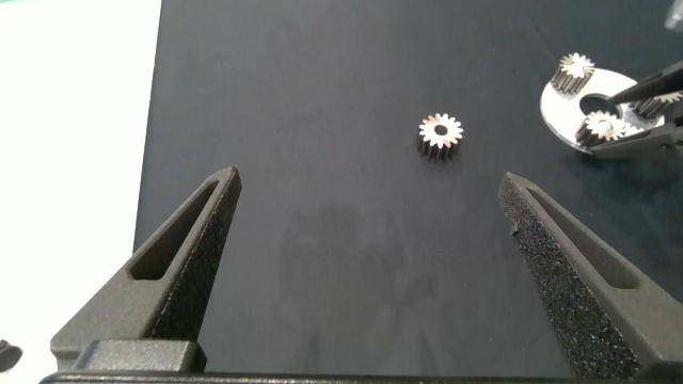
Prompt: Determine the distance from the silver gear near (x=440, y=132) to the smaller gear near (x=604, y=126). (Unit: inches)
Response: 7.1

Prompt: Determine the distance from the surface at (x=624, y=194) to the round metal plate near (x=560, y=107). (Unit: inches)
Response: 5.2

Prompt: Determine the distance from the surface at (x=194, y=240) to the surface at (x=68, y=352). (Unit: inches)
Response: 1.3

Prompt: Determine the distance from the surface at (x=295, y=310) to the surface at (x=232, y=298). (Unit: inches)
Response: 2.7

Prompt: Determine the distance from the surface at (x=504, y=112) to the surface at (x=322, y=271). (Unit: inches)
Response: 12.3

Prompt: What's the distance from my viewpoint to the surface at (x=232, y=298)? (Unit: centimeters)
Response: 36.0

